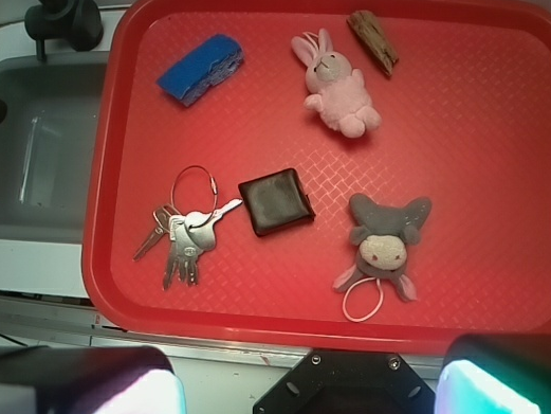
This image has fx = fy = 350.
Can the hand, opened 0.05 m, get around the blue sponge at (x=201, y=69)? yes
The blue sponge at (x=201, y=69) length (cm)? 7 cm
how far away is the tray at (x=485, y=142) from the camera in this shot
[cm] 30 cm
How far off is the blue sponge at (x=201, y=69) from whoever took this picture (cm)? 29 cm
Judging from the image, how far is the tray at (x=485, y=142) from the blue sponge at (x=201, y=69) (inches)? 10 in
